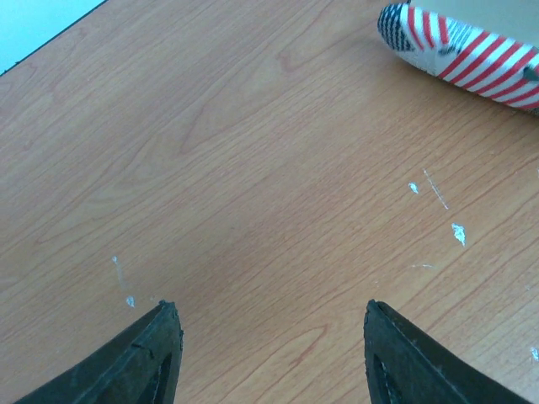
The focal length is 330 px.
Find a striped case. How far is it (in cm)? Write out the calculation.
Pixel: (494, 66)
Endpoints: (452, 83), (472, 26)
Size in the image = √((472 − 452)² + (83 − 26)²) = 60 px
True size ≈ 3.2 cm
Depth = focal length × true size / size in the image = 330 × 3.2 / 60 = 17.6 cm
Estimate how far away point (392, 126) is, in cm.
22.9
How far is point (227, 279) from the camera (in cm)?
21.8
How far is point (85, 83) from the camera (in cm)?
30.6
